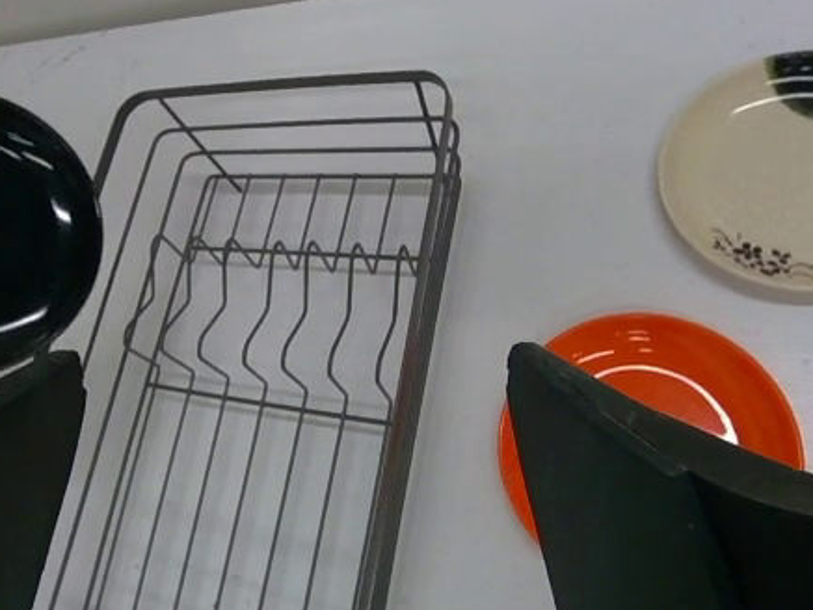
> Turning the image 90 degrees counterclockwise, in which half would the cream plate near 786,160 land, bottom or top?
top
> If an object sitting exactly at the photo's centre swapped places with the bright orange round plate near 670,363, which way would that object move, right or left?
right
